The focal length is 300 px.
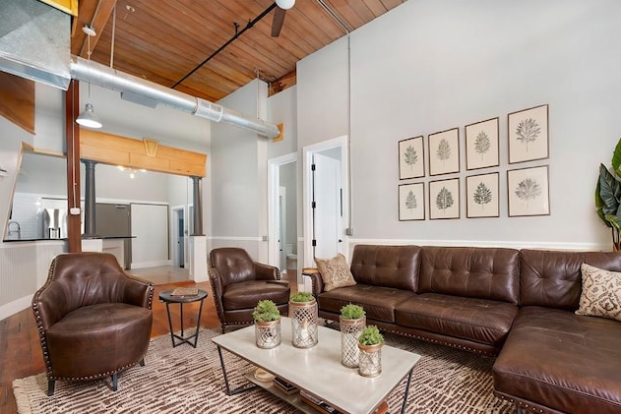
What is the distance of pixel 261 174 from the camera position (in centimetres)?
577

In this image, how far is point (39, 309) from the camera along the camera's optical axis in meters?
1.98

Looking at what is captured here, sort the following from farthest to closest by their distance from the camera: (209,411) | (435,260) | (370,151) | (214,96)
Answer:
(214,96), (370,151), (435,260), (209,411)

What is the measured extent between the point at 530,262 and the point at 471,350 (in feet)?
3.22

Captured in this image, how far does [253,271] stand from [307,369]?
2279 millimetres

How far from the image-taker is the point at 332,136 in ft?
14.6

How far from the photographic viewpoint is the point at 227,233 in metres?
6.41

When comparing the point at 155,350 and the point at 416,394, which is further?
the point at 155,350

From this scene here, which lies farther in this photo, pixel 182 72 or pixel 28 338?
pixel 182 72

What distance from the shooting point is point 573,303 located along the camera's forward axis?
2288 mm

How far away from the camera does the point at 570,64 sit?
2.61 m

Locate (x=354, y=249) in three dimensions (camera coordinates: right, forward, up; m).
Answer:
(0.56, 3.72, -0.53)

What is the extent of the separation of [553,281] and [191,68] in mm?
5889

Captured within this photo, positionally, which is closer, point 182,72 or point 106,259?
point 106,259

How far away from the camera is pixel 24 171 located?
626cm

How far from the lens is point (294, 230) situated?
8073 millimetres

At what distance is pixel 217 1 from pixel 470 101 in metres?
3.25

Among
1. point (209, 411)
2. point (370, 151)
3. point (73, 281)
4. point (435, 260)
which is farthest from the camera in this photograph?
point (370, 151)

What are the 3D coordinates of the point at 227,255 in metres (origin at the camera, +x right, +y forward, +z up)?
(-1.03, 3.68, -0.60)

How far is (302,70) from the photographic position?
16.3ft

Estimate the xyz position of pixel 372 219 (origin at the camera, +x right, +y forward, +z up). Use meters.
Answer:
(0.83, 3.95, -0.17)

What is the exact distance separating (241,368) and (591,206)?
3.21 m

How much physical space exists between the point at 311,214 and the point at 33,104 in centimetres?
464
